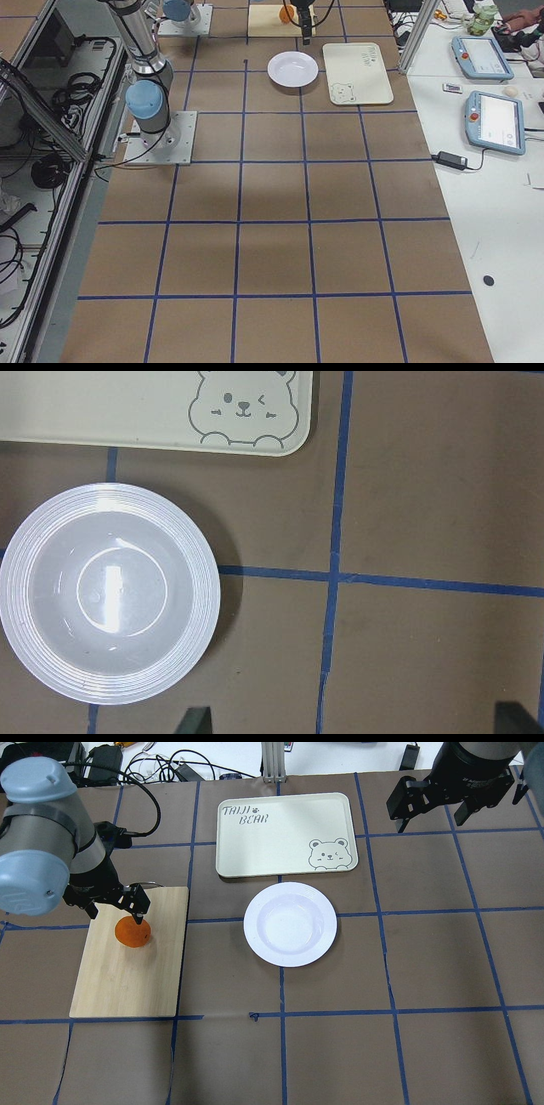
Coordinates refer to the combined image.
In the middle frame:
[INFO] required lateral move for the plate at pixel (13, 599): Left.
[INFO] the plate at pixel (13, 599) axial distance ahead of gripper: 302 millimetres.
